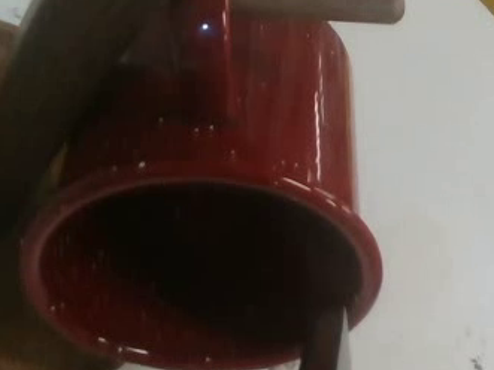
Input: How wide should I open the fingers to get around the red mug? No need to be exact.
Output: roughly 0.09 m
Input: What distance is the red mug from the camera at? No need to be exact.
Output: roughly 0.33 m
